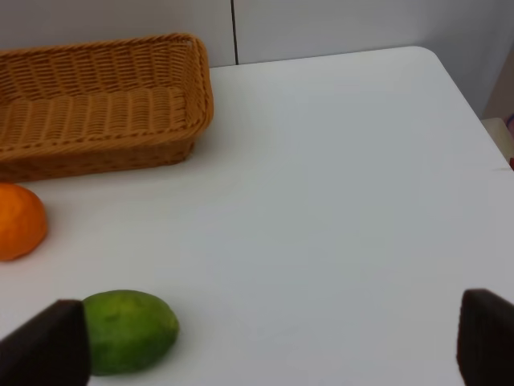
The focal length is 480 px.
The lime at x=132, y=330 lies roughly 254 mm from the fingertips.
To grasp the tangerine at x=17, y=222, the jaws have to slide left.
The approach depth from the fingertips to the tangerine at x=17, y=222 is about 298 mm.
